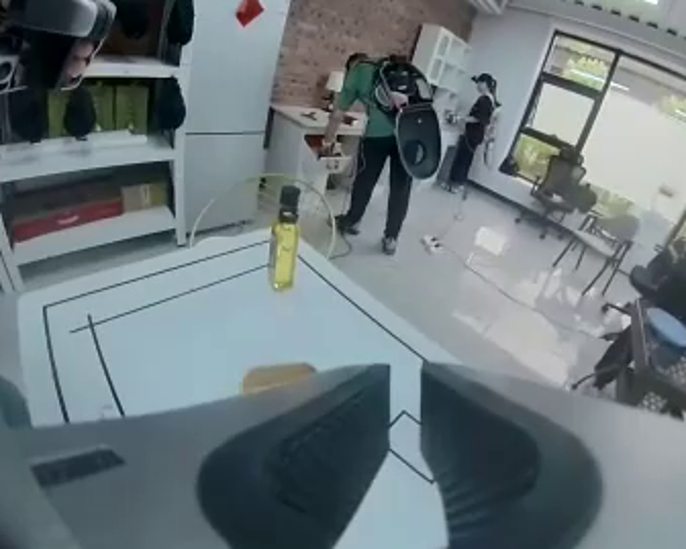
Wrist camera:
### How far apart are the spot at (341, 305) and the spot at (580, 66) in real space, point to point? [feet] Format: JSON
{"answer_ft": 14.6}

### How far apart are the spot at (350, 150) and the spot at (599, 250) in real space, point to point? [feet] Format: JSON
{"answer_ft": 8.0}

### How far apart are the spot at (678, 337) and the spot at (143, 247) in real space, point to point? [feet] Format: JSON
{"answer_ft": 9.0}

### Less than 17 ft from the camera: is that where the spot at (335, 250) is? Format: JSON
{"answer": true}

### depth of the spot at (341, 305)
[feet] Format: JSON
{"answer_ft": 2.0}

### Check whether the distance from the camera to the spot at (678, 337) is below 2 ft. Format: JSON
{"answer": false}

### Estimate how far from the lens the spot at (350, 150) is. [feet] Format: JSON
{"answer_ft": 8.1}

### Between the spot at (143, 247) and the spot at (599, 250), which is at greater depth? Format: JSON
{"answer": "spot at (599, 250)"}

